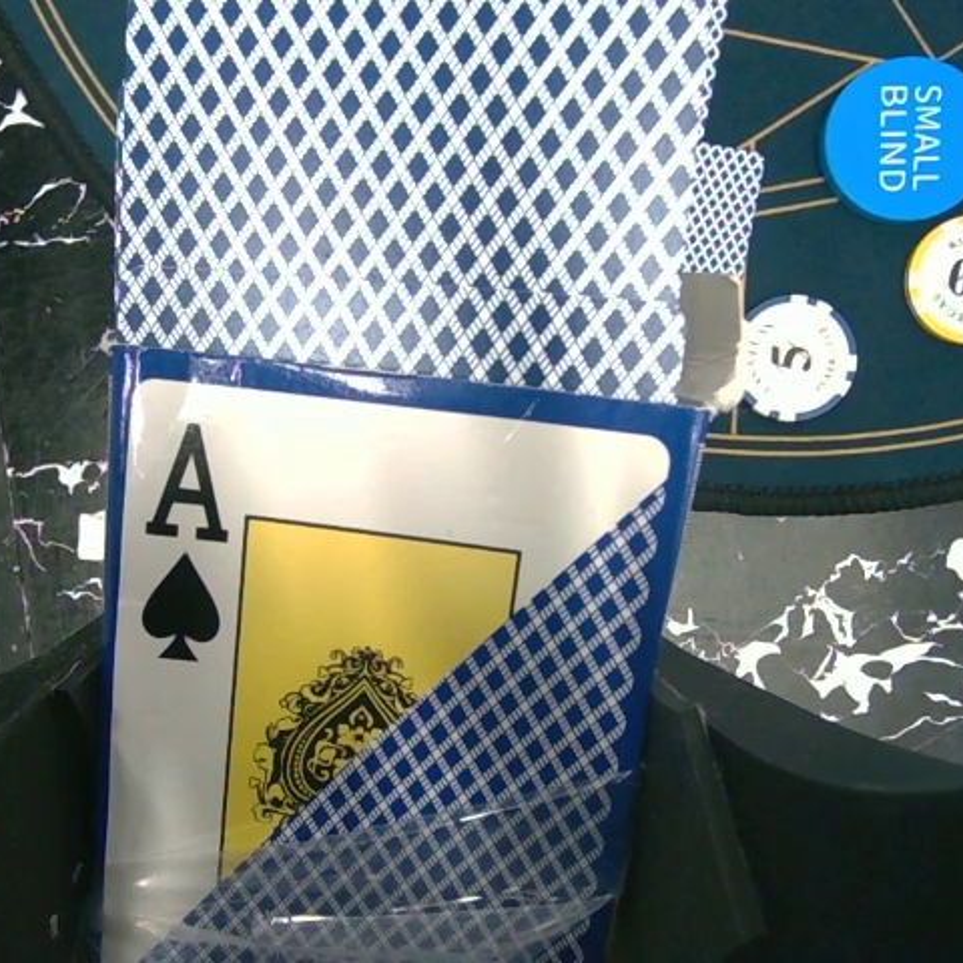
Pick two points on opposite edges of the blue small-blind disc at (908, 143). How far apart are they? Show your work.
Actual size ≈ 5.1 cm
Endpoints: (908, 57), (908, 221)
Apparent size = 221 - 57 = 164 px
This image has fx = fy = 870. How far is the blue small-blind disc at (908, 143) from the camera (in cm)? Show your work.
Distance = focal length · actual size / apparent size = 870 · 5.1 / 164 = 27.1 cm
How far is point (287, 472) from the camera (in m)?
0.096
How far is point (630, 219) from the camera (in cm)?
9.2
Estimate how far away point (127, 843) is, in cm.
10.3
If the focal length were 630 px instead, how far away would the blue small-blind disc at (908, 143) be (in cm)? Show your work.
Distance = focal length · actual size / apparent size = 630 · 5.1 / 164 = 19.6 cm
